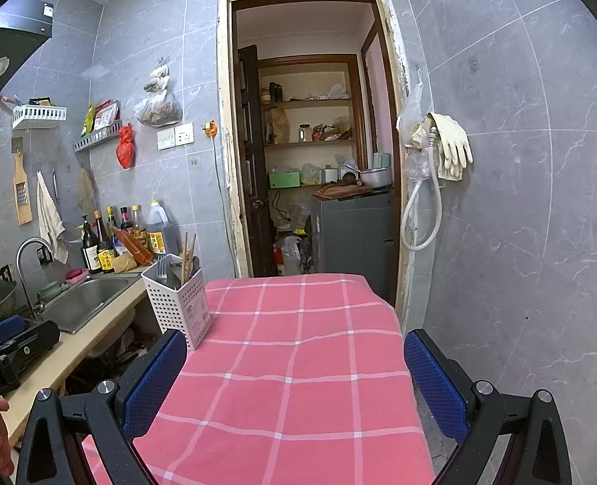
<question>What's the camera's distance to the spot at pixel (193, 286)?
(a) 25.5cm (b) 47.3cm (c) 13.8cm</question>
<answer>b</answer>
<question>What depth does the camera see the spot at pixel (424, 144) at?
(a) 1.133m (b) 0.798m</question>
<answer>b</answer>
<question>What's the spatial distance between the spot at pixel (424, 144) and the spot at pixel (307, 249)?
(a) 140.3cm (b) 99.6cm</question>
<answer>a</answer>
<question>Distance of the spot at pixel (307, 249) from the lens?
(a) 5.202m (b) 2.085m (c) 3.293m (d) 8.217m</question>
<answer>b</answer>
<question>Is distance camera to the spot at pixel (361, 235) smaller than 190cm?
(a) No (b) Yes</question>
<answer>b</answer>
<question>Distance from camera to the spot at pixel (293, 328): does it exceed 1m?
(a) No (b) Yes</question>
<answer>a</answer>
